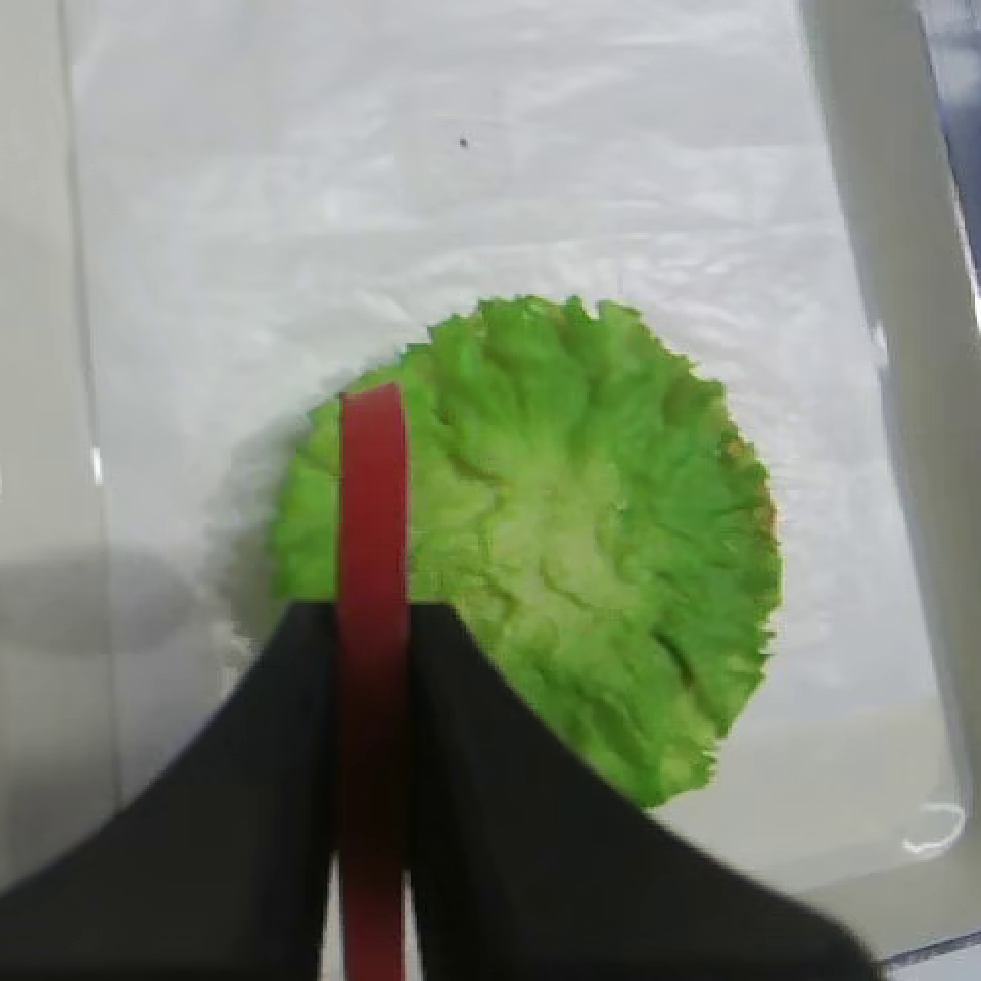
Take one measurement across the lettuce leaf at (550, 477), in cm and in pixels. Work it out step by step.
Actual span ≈ 10.7 cm
Opposite edges: (411, 348), (762, 673)
Apparent span = √((762 - 411)² + (673 - 348)²) = 478 px
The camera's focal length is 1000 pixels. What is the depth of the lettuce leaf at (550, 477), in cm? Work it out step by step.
Depth = focal length × actual span / apparent span = 1000 × 10.7 / 478 = 22.4 cm
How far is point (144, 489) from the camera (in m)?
0.221
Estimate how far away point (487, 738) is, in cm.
8.5
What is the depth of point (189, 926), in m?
0.057
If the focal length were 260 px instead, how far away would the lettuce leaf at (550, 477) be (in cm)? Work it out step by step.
Depth = focal length × actual span / apparent span = 260 × 10.7 / 478 = 5.8 cm
